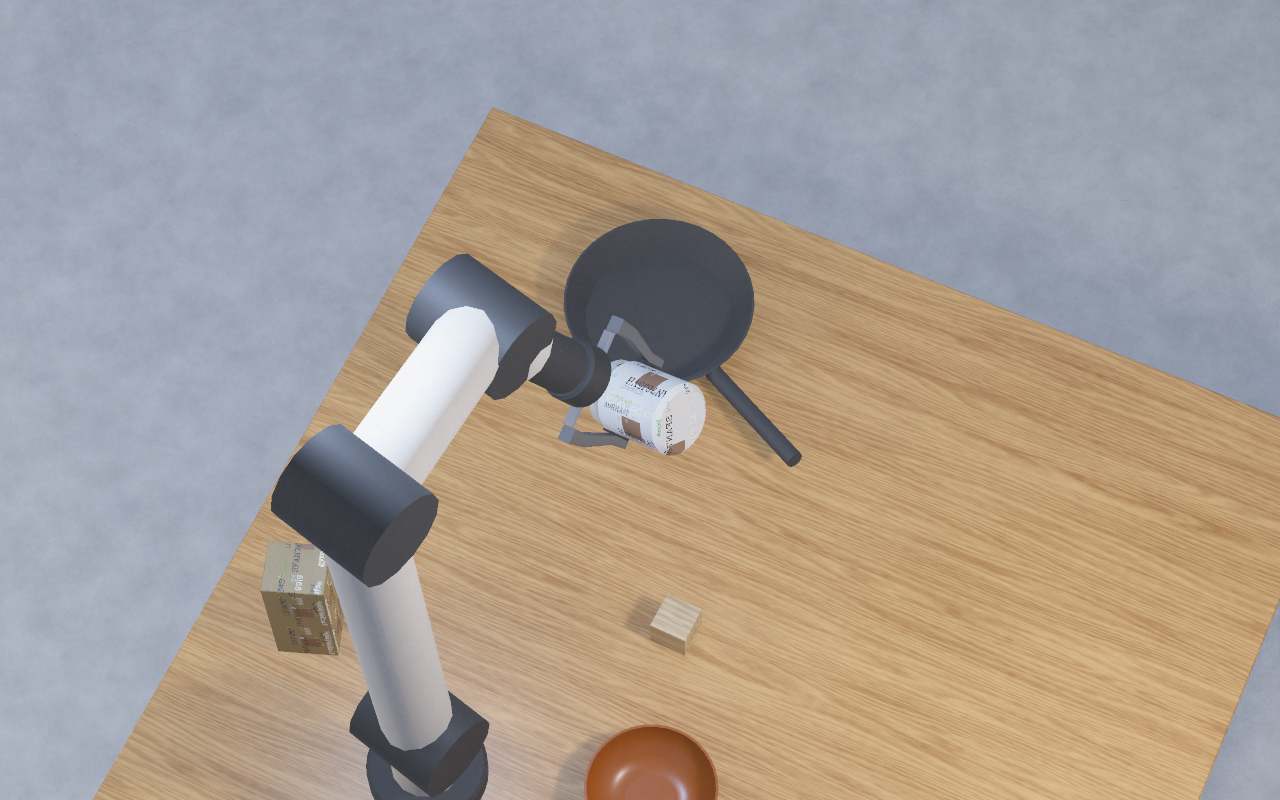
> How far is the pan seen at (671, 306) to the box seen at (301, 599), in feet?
Approx. 2 feet.
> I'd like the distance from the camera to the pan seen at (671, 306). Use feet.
Approx. 13 feet.
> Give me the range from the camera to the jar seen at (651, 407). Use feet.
Approx. 11 feet.
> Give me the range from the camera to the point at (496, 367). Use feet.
Approx. 10 feet.
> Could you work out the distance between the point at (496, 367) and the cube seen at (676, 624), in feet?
Approx. 2 feet.
